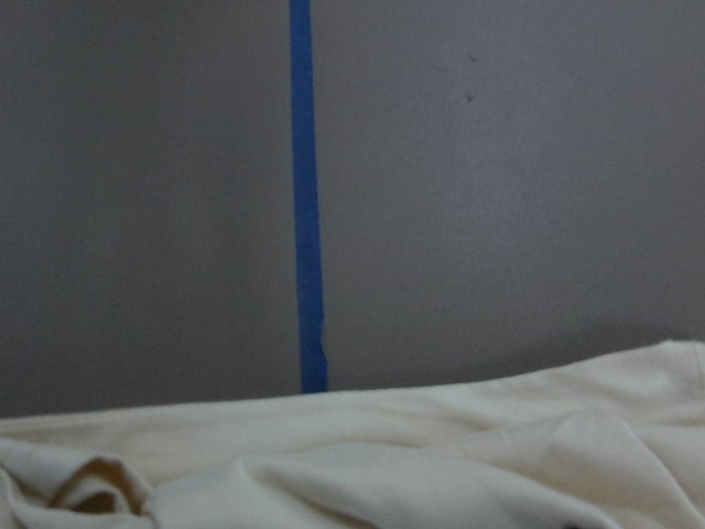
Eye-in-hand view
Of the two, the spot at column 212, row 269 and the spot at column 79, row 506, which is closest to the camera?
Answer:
spot at column 79, row 506
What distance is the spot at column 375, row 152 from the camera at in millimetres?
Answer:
220
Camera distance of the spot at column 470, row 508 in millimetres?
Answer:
163
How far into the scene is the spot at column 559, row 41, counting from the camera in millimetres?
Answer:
237
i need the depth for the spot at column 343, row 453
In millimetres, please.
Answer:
173
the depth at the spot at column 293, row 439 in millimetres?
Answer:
175
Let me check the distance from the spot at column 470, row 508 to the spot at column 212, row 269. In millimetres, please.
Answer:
127
